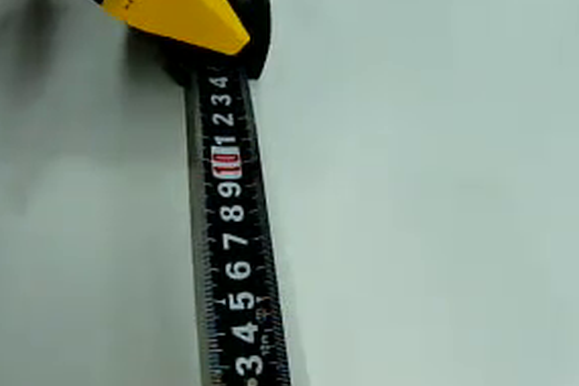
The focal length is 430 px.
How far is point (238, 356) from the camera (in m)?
0.116
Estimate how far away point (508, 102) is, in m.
0.180
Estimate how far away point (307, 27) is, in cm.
19.1
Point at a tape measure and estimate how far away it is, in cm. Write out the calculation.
Location: (242, 332)
Edges: (198, 275), (273, 265)
Span in the image = √((273 - 198)² + (275 - 265)²) = 76 px
Actual span ≈ 2.2 cm
Depth = focal length × actual span / span in the image = 430 × 2.2 / 76 = 12.4 cm
